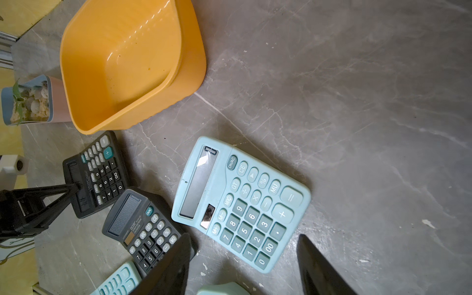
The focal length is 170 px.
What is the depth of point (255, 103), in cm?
21.7
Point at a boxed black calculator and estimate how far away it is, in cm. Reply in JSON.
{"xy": [95, 168], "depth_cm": 32.4}
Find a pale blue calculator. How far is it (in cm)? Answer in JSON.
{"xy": [244, 204], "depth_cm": 20.4}
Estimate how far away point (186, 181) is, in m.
0.211
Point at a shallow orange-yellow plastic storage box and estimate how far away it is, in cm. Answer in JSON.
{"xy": [133, 60], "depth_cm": 29.9}
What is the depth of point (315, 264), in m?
0.072
